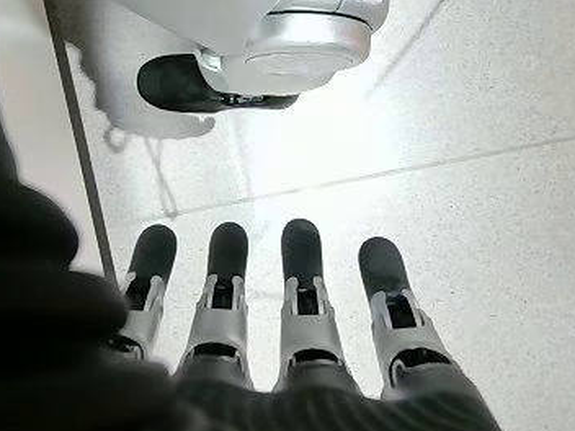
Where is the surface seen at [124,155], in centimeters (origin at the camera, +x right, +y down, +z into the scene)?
(-17.9, -6.6, 51.7)

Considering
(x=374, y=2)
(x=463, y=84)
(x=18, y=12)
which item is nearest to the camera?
(x=374, y=2)

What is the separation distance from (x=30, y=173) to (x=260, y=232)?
26.2 centimetres

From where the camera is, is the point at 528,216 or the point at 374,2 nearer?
the point at 374,2

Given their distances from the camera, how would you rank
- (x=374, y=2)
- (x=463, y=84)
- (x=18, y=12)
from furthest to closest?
(x=463, y=84), (x=18, y=12), (x=374, y=2)

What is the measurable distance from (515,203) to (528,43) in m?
0.173

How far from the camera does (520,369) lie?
23.50 inches

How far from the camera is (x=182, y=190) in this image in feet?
1.740

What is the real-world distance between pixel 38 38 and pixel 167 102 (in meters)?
0.139

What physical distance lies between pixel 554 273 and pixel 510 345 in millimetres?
94

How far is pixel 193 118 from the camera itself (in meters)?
0.517

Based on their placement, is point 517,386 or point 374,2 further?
point 517,386

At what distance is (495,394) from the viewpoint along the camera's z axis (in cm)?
59.9

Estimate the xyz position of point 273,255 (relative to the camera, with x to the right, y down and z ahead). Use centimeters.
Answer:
(-1.6, 4.4, 55.2)

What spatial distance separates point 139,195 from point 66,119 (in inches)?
5.01

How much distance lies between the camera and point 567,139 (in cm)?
55.8

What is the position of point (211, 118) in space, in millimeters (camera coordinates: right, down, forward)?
(-83, -107, 519)

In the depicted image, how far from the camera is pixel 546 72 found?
54.1 cm

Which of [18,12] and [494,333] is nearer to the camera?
[18,12]

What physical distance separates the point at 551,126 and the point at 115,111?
1.556ft

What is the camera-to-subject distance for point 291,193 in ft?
1.779

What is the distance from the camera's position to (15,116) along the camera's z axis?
1.108 ft

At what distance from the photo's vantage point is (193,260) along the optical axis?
0.547 m
